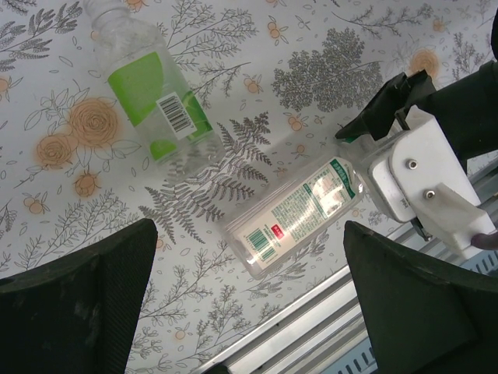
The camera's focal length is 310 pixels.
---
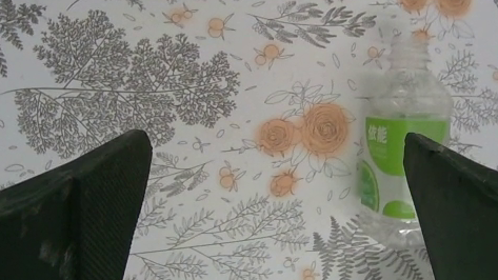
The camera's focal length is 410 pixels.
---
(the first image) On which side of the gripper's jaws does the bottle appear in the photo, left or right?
left
